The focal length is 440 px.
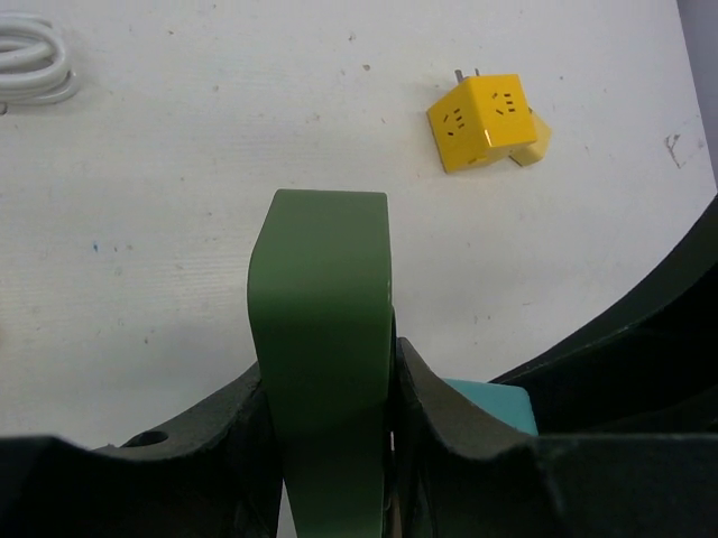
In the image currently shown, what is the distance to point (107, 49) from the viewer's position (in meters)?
0.28

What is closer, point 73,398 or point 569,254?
point 73,398

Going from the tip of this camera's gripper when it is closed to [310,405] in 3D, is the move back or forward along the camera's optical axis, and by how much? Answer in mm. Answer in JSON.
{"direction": "back", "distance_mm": 47}

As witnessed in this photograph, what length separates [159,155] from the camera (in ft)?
0.93

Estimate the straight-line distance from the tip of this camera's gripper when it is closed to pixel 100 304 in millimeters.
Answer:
184

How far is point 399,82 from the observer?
1.239 feet

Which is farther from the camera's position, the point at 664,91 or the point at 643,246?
the point at 664,91

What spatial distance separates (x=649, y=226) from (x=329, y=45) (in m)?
0.42

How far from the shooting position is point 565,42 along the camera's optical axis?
1.617ft

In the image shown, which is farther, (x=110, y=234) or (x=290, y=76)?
(x=290, y=76)

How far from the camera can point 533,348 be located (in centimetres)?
40.3

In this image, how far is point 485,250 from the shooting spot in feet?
1.29

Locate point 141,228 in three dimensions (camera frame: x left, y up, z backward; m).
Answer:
(0.140, 0.028, -0.271)

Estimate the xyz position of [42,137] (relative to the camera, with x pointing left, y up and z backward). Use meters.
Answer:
(0.191, 0.080, -0.254)

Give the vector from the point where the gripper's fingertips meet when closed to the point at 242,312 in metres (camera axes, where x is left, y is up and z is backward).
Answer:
(0.074, -0.002, -0.144)

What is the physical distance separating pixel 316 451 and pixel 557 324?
366mm

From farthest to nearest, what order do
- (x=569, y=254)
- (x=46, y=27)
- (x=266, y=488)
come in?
(x=569, y=254) > (x=46, y=27) > (x=266, y=488)

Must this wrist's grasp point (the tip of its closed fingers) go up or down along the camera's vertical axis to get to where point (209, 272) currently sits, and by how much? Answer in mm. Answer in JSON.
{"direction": "up", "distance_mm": 24}

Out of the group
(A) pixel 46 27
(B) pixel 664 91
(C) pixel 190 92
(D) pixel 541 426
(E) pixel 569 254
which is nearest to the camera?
(D) pixel 541 426

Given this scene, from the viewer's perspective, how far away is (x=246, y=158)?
308 mm

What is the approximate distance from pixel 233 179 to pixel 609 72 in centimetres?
48.1

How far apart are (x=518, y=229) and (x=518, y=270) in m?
0.04

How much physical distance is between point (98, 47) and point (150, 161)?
0.08 metres

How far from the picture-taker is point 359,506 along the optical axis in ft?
0.44

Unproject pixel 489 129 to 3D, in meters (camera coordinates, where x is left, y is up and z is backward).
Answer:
(-0.095, 0.110, -0.336)

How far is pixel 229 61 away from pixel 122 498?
0.33 m

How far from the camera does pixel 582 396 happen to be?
0.13 meters
